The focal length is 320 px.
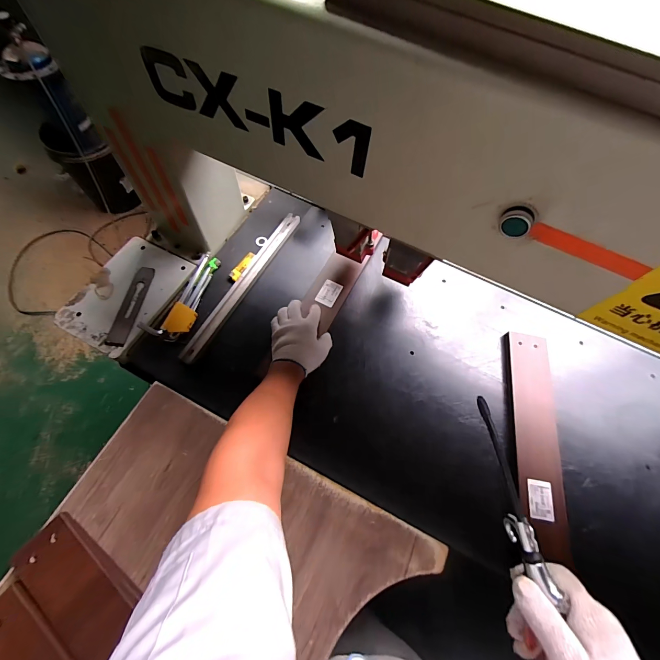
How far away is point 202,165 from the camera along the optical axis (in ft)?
1.950

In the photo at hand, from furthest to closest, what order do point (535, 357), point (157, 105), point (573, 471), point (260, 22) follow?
1. point (535, 357)
2. point (573, 471)
3. point (157, 105)
4. point (260, 22)

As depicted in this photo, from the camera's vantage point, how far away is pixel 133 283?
0.704 meters

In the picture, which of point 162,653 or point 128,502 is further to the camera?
point 128,502

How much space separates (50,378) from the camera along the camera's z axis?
5.244ft

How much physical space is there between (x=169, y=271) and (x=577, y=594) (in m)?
0.809

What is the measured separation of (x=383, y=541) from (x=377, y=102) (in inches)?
23.78

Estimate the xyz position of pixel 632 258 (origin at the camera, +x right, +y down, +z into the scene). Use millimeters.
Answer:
(281, -67, 301)

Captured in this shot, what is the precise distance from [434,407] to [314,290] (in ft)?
1.124

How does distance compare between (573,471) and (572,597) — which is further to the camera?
(573,471)

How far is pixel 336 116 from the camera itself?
0.319 meters

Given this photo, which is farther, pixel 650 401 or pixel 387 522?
pixel 650 401

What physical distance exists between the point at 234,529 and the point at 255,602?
5.2 centimetres

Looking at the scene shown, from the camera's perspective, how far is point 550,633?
29.3cm

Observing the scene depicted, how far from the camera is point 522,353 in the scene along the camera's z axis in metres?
0.666

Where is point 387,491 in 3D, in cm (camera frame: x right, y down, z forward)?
(10.1, 28.4, 57.1)

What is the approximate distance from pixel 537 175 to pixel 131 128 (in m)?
0.567

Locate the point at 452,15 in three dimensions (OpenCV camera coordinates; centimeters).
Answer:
(9.3, -24.0, 24.7)

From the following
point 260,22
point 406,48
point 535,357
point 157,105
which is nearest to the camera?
point 406,48

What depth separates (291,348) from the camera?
1.904ft

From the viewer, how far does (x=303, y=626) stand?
0.480 meters

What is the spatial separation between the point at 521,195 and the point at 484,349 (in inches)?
18.15

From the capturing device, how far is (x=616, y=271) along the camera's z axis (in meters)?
0.316
